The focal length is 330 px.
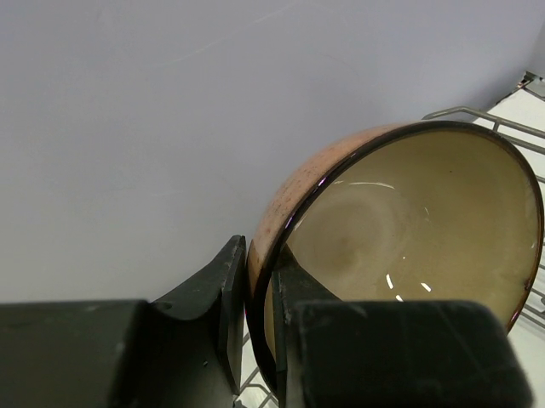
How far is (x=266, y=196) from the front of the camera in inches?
16.20

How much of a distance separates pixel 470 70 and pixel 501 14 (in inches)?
2.55

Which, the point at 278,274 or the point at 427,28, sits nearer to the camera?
the point at 278,274

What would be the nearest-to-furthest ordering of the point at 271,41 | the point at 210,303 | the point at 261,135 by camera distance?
1. the point at 210,303
2. the point at 271,41
3. the point at 261,135

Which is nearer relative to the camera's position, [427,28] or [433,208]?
[433,208]

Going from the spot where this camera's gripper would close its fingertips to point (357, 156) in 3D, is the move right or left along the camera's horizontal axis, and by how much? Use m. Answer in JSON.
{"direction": "right", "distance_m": 0.032}

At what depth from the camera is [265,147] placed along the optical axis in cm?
35.3

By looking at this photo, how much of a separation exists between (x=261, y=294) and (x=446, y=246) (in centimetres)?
10.9

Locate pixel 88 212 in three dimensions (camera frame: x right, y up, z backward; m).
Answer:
(-0.174, -0.004, -0.309)

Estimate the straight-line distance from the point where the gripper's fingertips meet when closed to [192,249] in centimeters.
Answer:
28.9

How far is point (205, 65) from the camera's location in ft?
0.859

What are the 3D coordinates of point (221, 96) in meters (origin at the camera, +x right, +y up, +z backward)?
(-0.046, 0.097, -0.288)

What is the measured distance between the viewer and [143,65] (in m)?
0.240

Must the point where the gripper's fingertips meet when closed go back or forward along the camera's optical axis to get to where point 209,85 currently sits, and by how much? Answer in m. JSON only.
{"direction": "forward", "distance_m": 0.125}

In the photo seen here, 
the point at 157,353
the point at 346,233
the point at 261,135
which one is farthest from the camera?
the point at 261,135

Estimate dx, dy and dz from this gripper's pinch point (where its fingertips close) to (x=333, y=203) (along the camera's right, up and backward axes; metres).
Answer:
(0.034, 0.019, -0.009)

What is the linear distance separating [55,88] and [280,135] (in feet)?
0.657

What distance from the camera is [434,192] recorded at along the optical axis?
15.7cm

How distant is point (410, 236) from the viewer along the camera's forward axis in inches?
6.80

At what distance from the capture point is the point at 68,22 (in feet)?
0.667

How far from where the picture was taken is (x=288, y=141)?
14.27 inches

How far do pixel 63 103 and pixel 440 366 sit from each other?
277 mm

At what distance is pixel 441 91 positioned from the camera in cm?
42.6

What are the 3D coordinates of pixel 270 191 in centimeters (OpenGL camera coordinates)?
(-0.6, 2.1, -40.8)

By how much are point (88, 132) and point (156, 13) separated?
103 millimetres

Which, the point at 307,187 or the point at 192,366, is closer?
the point at 192,366

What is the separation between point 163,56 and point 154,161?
96 millimetres
